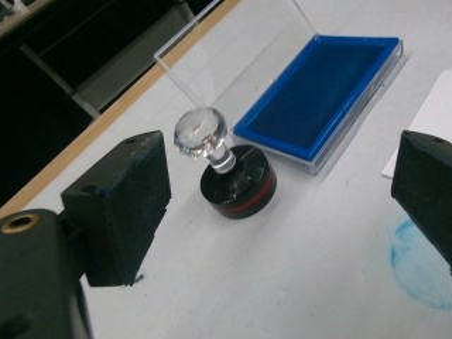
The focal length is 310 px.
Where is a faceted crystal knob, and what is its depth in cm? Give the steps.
Location: (199, 132)
Endpoints: (198, 157), (221, 114)
Size in pixels = sqrt((221 - 198)^2 + (157 - 114)^2) = 49 px
Actual size: about 2.9 cm
Distance from the camera = focal length * actual size / size in pixels = 310 * 2.9 / 49 = 18.3 cm
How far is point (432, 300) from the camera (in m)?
0.14
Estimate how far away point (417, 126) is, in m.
0.21
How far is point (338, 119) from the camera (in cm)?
22.0
